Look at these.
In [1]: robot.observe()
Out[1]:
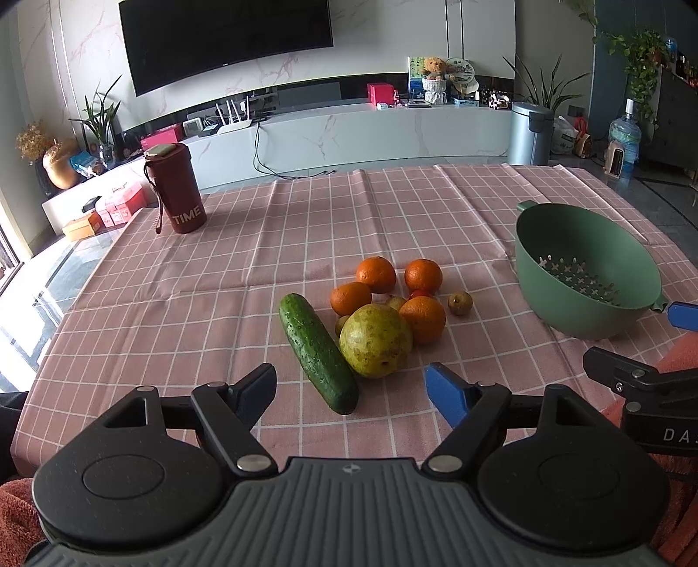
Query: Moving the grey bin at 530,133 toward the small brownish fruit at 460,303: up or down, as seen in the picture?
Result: down
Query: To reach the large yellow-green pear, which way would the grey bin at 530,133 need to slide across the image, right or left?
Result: left
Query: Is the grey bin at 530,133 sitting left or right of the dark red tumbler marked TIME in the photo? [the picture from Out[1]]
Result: right
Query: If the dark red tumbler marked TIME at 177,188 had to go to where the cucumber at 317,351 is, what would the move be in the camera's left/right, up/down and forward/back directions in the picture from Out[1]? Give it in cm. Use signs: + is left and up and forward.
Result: (-27.2, -23.3, -20.5)
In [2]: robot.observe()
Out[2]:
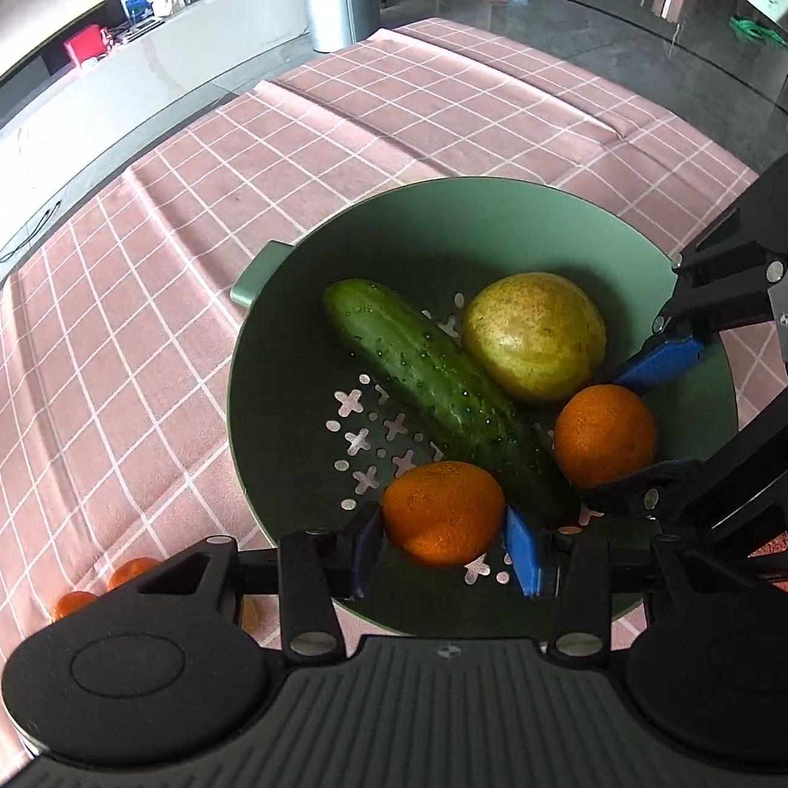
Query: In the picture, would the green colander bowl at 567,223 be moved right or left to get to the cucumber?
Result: left
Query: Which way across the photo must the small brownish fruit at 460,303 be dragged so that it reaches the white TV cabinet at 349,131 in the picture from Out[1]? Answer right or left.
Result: left
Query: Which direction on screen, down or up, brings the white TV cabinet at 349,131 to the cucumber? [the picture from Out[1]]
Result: down
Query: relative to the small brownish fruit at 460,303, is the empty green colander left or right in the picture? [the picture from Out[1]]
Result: right
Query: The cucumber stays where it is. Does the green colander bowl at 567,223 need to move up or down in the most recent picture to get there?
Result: down
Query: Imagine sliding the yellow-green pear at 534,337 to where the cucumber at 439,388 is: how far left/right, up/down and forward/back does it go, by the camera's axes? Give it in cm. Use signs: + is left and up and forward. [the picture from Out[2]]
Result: (4.0, -2.2, 0.0)
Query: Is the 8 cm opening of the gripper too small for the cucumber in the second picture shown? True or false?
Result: false
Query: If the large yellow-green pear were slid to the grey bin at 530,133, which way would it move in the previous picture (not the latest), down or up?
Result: up
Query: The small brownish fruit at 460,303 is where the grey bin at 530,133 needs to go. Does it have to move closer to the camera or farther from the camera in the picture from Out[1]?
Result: closer
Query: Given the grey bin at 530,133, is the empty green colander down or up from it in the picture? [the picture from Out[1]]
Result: down
